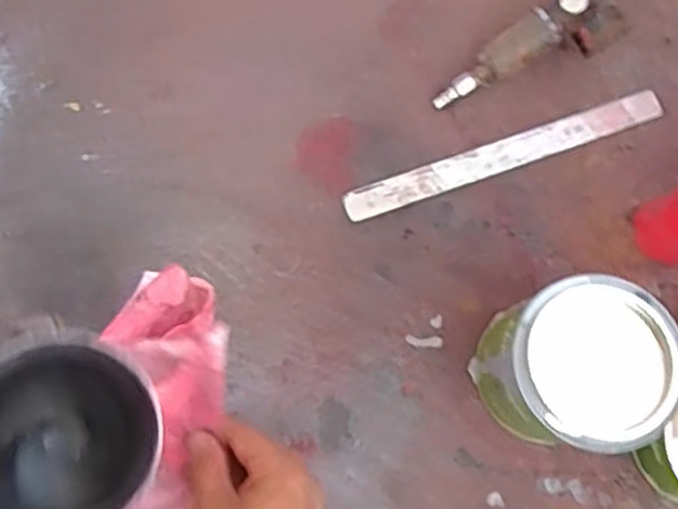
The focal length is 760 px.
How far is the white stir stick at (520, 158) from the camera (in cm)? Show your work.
Opposite edges: (343, 212), (659, 102)
Physical size ≈ 28.3 cm
Size in pixels = sqrt((659 - 343)^2 + (212 - 102)^2) = 335 px
Distance from the camera = focal length * physical size / size in pixels = 760 * 28.3 / 335 = 64.2 cm
